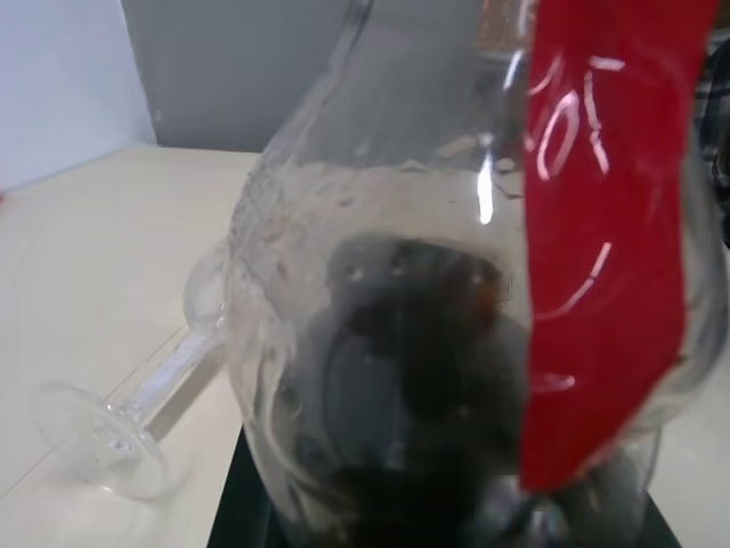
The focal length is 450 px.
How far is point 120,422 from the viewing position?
0.181 metres

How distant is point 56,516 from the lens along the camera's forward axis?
0.198 meters

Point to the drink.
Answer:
(411, 377)

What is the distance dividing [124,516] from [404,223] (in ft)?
0.575

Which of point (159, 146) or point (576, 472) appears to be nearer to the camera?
point (576, 472)

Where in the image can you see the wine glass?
[127,411]

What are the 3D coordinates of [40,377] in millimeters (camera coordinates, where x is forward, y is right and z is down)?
(276, -200, 61)

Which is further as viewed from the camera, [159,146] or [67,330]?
[159,146]

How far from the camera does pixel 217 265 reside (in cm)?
26.7

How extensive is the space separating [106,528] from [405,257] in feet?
0.579

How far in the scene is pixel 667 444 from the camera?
0.207 m

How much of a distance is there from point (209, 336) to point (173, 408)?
45mm

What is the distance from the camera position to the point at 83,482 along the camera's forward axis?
211mm

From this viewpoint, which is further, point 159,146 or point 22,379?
point 159,146

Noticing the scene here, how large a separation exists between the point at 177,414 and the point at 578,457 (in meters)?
0.219

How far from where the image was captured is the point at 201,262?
0.267 meters

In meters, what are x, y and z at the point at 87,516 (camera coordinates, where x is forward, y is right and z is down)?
(0.197, -0.122, 0.105)

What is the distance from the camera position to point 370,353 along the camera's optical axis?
0.289 feet

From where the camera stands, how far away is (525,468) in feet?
0.197
